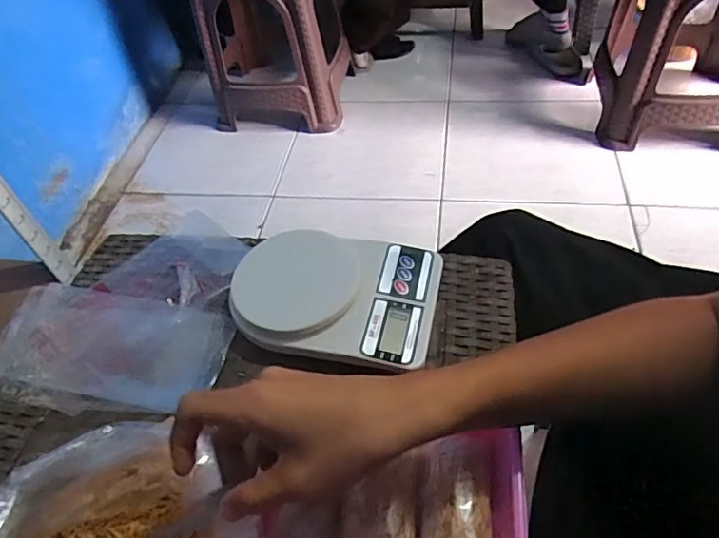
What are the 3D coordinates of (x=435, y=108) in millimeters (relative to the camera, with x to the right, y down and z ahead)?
(203, -430, 1415)

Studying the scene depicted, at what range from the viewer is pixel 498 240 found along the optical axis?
0.566 metres

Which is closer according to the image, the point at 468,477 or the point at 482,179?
the point at 468,477

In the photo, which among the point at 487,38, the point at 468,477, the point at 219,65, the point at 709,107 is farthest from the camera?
the point at 487,38

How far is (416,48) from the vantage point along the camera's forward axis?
157.4 centimetres

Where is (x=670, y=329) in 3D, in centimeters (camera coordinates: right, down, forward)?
(19.6, 3.8, 33.4)

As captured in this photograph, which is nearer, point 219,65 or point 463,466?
point 463,466

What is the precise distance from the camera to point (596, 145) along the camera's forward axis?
4.026 ft

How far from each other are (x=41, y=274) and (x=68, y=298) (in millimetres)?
299

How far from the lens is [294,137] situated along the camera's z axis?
52.93 inches

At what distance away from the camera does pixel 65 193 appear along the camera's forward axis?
1233 millimetres

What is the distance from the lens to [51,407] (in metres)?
0.456

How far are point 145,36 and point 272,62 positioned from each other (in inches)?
13.63

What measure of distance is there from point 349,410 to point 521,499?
0.479ft

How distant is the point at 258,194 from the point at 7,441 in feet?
2.889

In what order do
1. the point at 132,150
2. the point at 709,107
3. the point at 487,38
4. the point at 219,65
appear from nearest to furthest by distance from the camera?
the point at 709,107 < the point at 219,65 < the point at 132,150 < the point at 487,38

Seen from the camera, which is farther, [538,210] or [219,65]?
[219,65]

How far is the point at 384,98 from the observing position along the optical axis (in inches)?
58.48

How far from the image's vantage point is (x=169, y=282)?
52.9cm

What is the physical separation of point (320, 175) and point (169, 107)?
0.558 meters

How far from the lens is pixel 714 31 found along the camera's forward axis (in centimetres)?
132.9

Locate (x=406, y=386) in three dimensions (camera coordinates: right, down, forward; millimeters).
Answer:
(26, 64, 294)
